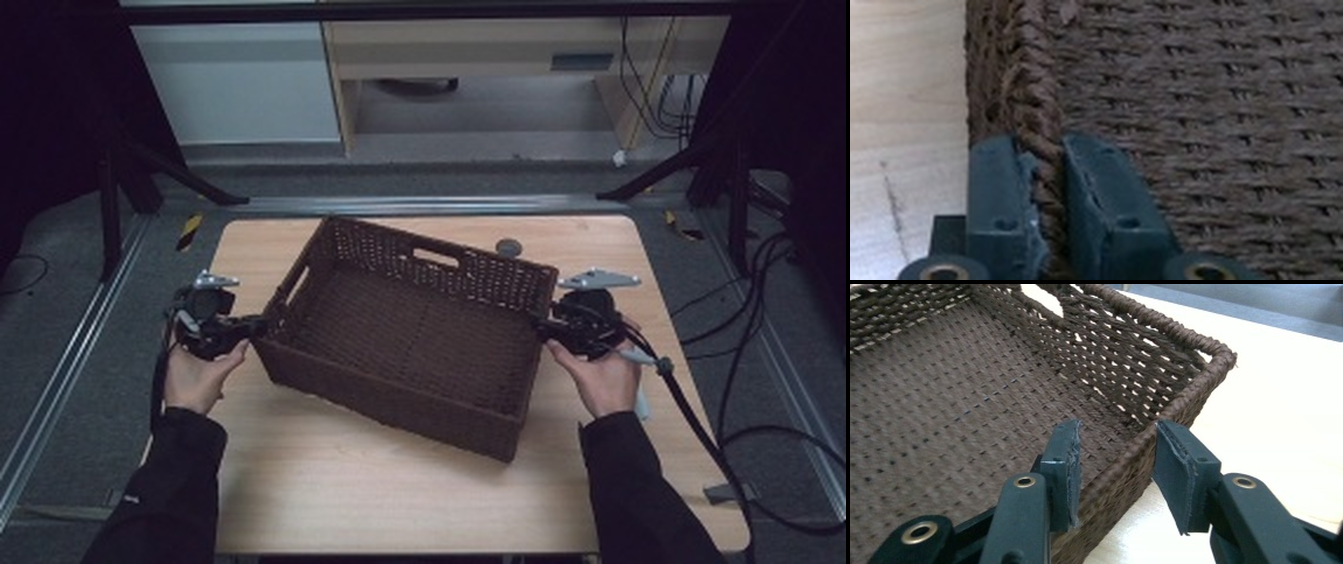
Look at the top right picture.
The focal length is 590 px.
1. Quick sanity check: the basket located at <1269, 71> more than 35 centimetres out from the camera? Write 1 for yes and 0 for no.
0
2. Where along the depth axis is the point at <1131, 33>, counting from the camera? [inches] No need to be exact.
10 inches or so.
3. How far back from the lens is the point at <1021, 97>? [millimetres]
It's roughly 119 millimetres from the lens.
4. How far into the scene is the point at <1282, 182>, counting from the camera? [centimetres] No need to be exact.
I'd say 23 centimetres.
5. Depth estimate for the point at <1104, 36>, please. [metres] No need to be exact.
Maybe 0.24 metres.
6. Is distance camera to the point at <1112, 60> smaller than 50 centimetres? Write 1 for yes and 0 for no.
1
